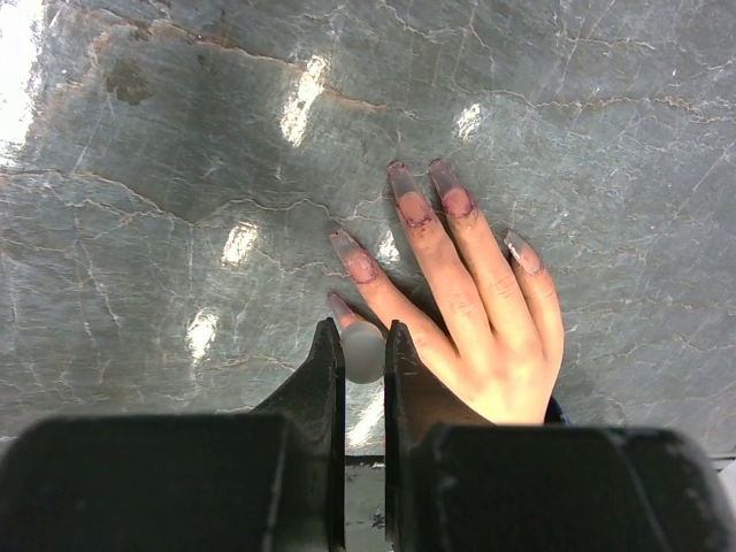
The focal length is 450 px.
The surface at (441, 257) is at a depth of 173 mm.
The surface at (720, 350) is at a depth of 394 mm.
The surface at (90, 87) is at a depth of 118 mm.
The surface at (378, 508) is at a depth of 322 mm.
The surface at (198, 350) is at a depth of 183 mm.
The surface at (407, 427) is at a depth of 74 mm.
